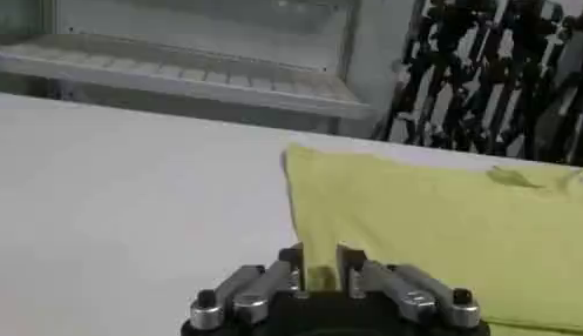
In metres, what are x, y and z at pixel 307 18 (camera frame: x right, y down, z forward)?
(0.053, -0.480, 1.232)

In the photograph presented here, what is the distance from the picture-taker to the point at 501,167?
0.521 metres

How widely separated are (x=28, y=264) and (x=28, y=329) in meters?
0.050

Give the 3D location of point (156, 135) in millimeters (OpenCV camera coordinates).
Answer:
(-146, -35, 423)

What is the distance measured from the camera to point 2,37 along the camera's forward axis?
3.126 ft

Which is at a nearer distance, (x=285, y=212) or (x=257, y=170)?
(x=285, y=212)

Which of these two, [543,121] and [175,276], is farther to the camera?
[543,121]

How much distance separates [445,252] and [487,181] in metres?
0.202

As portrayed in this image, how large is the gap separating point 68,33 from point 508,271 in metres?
1.294

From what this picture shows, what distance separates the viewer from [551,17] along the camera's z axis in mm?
1128

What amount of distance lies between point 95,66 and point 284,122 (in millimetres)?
621

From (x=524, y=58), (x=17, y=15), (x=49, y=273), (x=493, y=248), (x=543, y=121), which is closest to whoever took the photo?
(x=49, y=273)

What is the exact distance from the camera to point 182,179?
1.140 ft

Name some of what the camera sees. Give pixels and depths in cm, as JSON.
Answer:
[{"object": "white table", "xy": [75, 210], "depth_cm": 27.9}, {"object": "lime shirt", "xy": [451, 234], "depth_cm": 33.6}]

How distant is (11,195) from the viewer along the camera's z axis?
282mm

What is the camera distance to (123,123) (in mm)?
437

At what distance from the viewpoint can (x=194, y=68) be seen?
104.5cm

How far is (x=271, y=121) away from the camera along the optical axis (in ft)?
4.375
